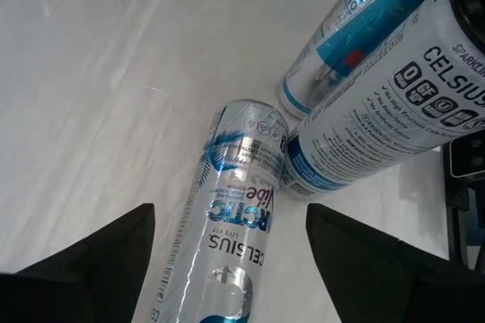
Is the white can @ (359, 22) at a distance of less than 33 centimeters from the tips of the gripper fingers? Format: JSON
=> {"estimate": true}
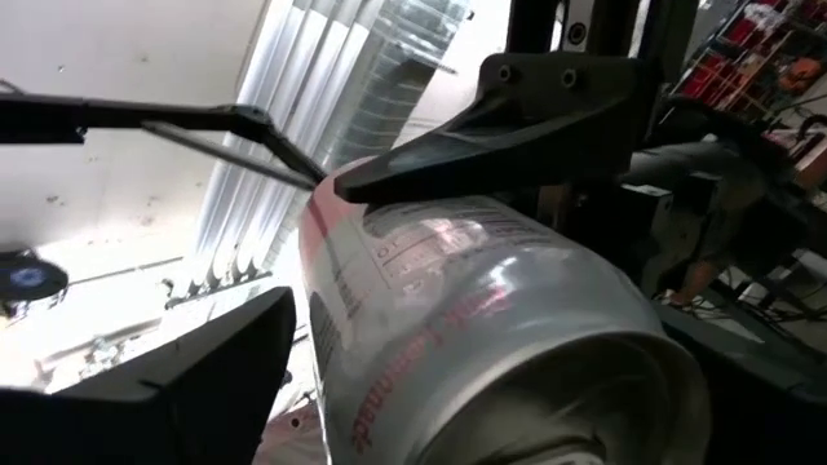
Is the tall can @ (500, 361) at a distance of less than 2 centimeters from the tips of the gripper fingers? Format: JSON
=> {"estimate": false}
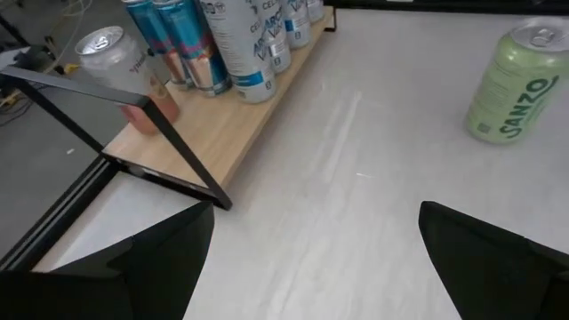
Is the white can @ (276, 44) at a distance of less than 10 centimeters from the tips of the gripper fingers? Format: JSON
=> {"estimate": false}
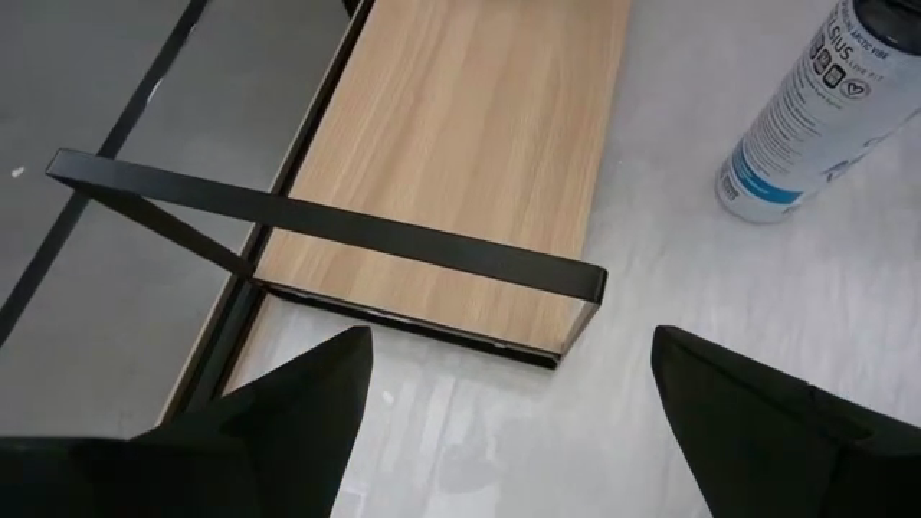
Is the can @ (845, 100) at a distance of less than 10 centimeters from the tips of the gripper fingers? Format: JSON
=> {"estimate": false}
